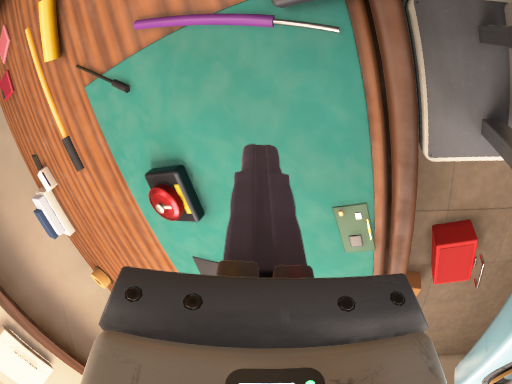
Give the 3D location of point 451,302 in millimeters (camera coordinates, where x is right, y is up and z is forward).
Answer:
(1331, -752, 1300)

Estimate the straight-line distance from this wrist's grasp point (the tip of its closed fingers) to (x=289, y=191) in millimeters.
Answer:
56

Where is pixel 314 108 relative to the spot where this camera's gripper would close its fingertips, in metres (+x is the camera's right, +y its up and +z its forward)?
(0.068, 0.078, 0.131)

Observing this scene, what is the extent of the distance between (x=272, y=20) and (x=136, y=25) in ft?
0.700

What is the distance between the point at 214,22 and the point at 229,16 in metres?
0.022

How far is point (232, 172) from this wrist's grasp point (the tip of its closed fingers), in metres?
0.239

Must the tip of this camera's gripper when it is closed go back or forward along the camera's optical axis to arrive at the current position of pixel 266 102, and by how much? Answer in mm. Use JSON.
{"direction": "forward", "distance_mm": 150}

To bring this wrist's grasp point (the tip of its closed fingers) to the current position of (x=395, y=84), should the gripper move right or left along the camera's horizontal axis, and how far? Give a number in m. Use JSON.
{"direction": "right", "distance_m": 0.145}

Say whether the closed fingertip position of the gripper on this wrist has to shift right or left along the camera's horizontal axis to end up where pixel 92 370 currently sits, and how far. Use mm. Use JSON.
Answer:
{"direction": "left", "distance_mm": 36}

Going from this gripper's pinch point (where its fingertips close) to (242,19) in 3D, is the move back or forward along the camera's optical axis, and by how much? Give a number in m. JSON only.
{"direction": "forward", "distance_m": 0.091}

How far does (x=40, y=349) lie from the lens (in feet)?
2.915

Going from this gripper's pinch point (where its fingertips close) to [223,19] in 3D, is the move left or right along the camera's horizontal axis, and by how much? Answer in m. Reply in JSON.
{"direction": "left", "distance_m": 0.042}

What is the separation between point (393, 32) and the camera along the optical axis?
0.202m

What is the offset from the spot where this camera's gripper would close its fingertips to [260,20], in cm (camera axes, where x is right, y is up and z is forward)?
(0.3, 17.3, 8.5)

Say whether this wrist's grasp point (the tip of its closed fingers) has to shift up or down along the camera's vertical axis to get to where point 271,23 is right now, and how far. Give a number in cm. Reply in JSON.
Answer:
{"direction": "up", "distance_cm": 16.8}

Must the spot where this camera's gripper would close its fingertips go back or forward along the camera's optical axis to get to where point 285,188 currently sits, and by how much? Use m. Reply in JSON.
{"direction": "back", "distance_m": 0.048}

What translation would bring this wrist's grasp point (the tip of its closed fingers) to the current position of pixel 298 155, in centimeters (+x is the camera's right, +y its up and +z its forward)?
(5.4, 2.6, 17.6)

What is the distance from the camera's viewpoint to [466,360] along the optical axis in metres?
0.212

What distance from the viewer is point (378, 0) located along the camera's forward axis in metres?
0.189
